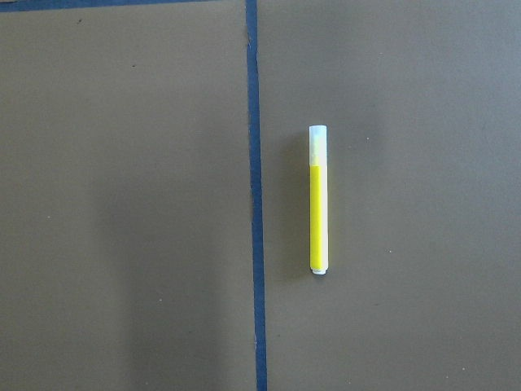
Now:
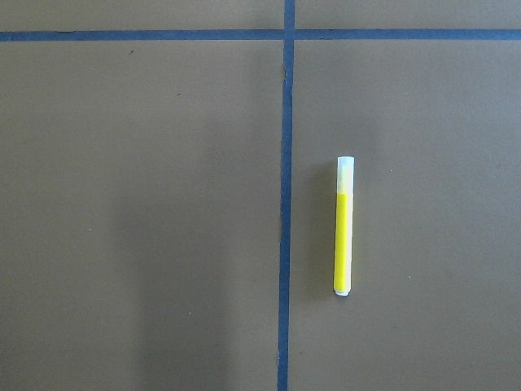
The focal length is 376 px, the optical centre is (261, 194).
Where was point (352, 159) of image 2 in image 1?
[324, 128]
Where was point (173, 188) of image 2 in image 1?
[134, 169]
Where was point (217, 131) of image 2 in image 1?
[178, 104]
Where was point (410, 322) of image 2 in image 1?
[393, 298]
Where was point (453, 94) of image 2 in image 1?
[433, 51]
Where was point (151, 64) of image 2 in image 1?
[101, 34]
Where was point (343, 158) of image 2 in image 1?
[314, 127]
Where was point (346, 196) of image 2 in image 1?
[320, 169]
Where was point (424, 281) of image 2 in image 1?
[406, 255]
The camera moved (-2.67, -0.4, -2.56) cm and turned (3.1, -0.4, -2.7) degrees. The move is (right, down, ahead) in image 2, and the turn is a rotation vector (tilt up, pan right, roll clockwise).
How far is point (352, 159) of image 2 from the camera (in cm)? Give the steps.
Same point in image 1: (324, 128)
Lens distortion: small
With the camera's turn undone = (324, 128) rotated by (-3.1, 0.4, 2.7) degrees = (329, 152)
Parallax in x = 329 − 352 = -23 px
Pixels from centre = 329 − 261 = 68 px
Depth = (focal length × move right − pixels from centre × move ahead) / parallax = (376 × (-2.67) − 68 × (-2.56)) / (-23) = (-1003.92 − (-174.08)) / (-23) = -829.84 / (-23) = 36.1 cm
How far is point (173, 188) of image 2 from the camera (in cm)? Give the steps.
Same point in image 1: (134, 169)
Lens distortion: small
With the camera's turn undone = (134, 169) rotated by (-3.1, 0.4, 2.7) degrees = (138, 184)
Parallax in x = 138 − 173 = -35 px
Pixels from centre = 138 − 261 = -123 px
Depth = (focal length × move right − pixels from centre × move ahead) / parallax = (376 × (-2.67) − (-123) × (-2.56)) / (-35) = (-1003.92 − 314.88) / (-35) = -1318.8 / (-35) = 37.7 cm
